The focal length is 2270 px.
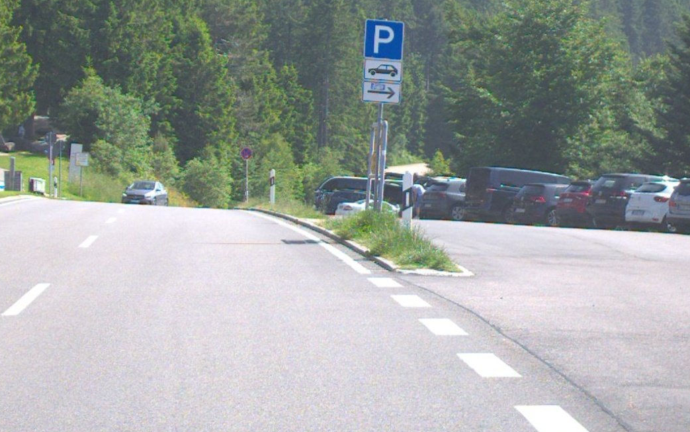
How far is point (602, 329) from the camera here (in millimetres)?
18153

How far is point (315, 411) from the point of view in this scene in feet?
41.1

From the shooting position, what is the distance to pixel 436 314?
19.3 metres

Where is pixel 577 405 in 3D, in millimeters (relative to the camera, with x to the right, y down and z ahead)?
(1322, 1067, 12963)

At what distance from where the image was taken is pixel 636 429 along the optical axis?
1176 centimetres

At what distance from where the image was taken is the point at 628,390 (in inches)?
539

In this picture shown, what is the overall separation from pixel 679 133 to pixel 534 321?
60258 mm

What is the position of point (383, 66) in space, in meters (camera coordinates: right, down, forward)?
(0.57, -2.23, 34.10)

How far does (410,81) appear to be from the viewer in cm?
3453

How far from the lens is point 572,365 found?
15.0 m

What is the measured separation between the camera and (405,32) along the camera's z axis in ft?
113

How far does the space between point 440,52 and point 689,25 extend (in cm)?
4564

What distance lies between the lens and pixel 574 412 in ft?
41.0

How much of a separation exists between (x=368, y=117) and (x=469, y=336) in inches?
682

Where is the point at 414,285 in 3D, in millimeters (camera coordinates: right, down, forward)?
(711, 702, 23217)
